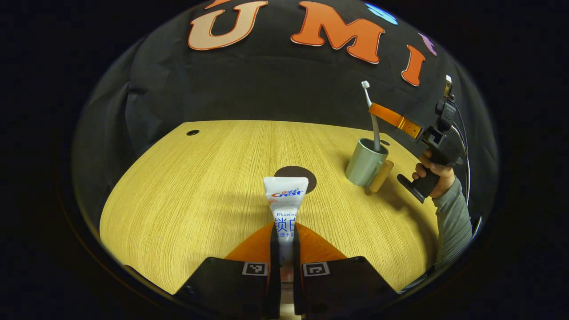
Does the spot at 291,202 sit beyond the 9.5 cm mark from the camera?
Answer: yes
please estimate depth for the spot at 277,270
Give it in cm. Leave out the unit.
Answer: 6.1
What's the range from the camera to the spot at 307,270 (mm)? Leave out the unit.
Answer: 55
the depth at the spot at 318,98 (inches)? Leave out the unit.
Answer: 23.5
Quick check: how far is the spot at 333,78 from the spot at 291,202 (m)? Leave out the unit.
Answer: 0.650
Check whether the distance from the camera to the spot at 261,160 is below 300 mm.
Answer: no
